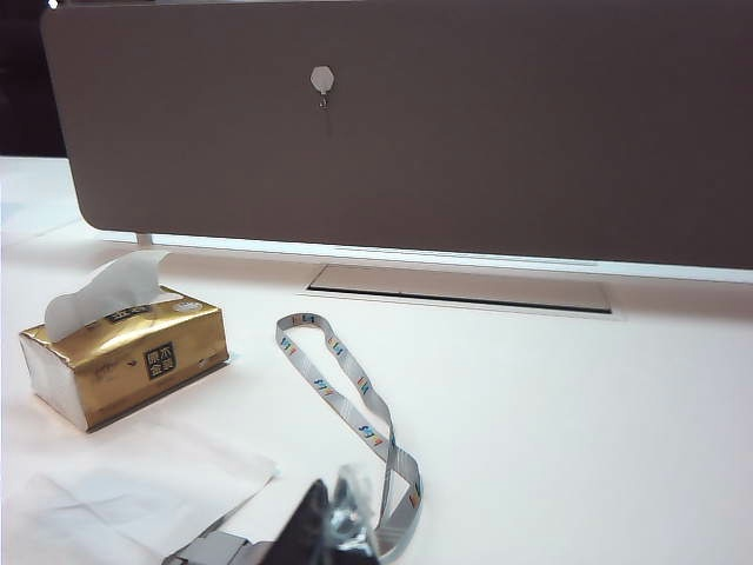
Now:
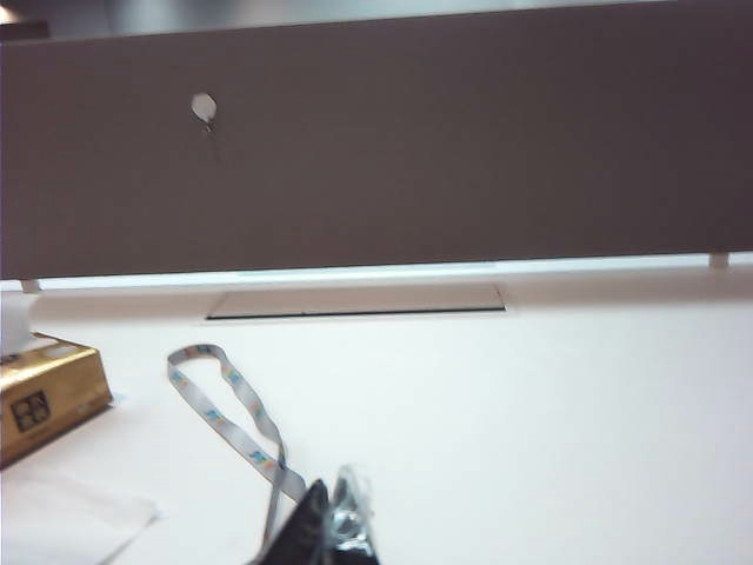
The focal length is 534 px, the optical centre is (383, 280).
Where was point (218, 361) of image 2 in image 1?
[321, 332]
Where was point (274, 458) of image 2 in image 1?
[384, 435]
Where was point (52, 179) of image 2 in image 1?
[175, 140]
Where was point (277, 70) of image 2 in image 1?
[400, 47]
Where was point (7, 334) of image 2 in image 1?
[141, 286]
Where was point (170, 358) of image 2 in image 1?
[278, 323]
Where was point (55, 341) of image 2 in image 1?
[181, 297]
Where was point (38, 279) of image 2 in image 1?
[152, 233]
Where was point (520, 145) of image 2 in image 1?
[647, 141]
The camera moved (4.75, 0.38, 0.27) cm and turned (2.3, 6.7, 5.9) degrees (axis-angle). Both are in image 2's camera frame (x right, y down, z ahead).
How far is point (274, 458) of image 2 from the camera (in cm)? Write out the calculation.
In image 1: (384, 435)
Lens distortion: small
Without the rotation = (384, 435) rotated by (-2.3, -6.7, -5.9) degrees = (338, 462)
Parallax in x = 338 - 274 = 64 px
Pixels from centre = 338 - 383 = -45 px
Depth = (focal length * move right - pixels from centre * move ahead) / parallax = (534 * 4.75 - (-45) * 0.27) / 64 = (2536.5 - (-12.15)) / 64 = 2548.65 / 64 = 39.8 cm
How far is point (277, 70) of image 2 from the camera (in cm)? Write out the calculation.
In image 1: (400, 47)
Lens distortion: small
Without the rotation = (400, 47) rotated by (-2.3, -6.7, -5.9) degrees = (315, 74)
Parallax in x = 315 - 277 = 38 px
Pixels from centre = 315 - 383 = -68 px
Depth = (focal length * move right - pixels from centre * move ahead) / parallax = (534 * 4.75 - (-68) * 0.27) / 38 = (2536.5 - (-18.36)) / 38 = 2554.86 / 38 = 67.2 cm
